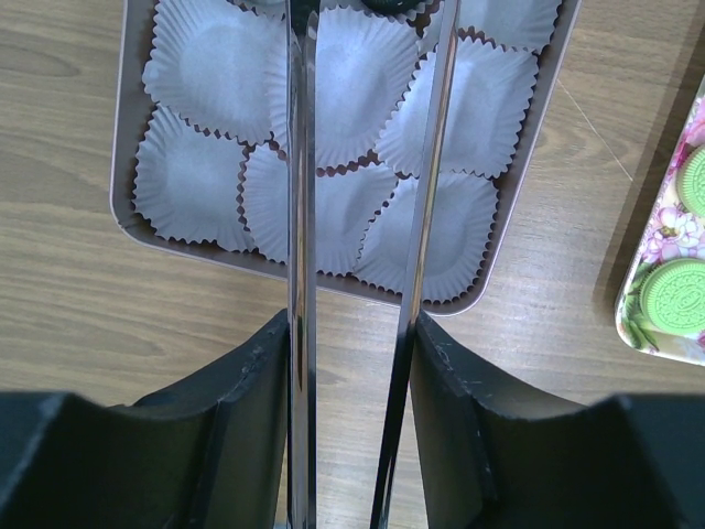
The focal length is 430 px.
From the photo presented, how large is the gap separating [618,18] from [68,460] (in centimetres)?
28.1

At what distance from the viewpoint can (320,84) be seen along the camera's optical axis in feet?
0.685

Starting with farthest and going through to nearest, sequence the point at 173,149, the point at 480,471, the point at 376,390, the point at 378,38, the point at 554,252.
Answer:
the point at 376,390 > the point at 554,252 > the point at 173,149 > the point at 378,38 > the point at 480,471

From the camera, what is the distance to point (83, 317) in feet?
0.927

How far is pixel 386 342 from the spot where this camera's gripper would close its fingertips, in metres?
0.130

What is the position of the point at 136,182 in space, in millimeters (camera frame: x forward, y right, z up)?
(212, -109, 42)

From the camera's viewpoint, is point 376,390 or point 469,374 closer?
point 469,374

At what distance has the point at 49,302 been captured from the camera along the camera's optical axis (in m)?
0.281

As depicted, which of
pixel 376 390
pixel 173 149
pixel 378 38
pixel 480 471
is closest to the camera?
pixel 480 471

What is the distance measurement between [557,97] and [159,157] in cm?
21.3

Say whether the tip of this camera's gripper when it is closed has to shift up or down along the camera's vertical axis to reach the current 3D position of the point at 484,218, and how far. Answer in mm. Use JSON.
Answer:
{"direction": "up", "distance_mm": 43}

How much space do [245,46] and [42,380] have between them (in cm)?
26.5

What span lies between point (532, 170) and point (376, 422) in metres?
0.188

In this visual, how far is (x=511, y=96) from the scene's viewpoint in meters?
0.216

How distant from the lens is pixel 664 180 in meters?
0.224

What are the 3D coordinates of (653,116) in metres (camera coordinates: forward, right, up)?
(0.229, 0.160, 0.082)

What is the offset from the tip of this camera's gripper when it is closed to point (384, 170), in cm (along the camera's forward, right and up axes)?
(7.1, 1.7, 6.8)

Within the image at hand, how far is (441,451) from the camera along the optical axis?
0.298 feet

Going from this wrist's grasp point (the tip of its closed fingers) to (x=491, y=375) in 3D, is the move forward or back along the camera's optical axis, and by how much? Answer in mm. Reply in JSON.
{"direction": "back", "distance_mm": 60}

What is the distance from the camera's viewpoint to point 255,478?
0.089 meters

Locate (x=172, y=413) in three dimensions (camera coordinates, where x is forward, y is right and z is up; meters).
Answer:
(0.062, -0.027, -0.021)

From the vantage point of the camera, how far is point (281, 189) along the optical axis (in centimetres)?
22.7

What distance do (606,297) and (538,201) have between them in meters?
0.074

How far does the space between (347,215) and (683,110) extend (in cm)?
18.8

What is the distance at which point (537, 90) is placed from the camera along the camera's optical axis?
19.6 cm

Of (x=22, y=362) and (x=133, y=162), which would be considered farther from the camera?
(x=22, y=362)
